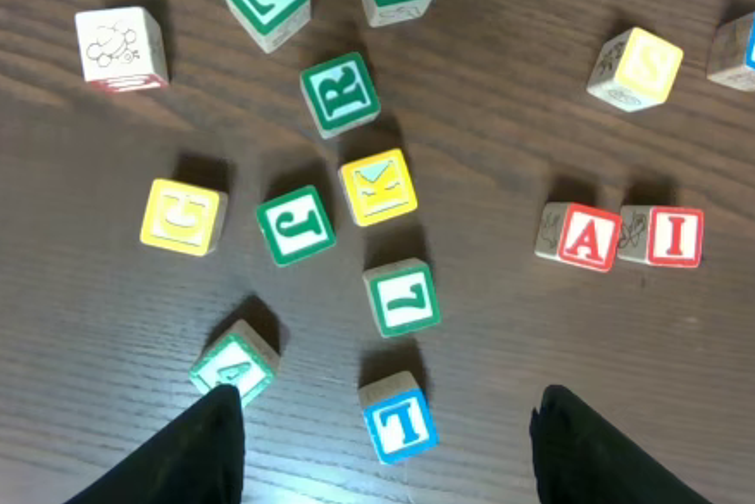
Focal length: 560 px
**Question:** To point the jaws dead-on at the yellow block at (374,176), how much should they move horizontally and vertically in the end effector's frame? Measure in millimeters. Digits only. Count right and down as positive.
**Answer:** -4, 25

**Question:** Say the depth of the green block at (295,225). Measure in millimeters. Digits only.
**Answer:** 258

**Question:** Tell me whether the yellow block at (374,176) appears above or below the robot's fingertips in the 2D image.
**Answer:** above

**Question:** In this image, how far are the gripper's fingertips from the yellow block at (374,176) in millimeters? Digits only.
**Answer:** 175

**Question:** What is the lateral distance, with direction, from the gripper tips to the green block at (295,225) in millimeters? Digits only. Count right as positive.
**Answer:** -41

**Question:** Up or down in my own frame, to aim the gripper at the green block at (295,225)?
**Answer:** down

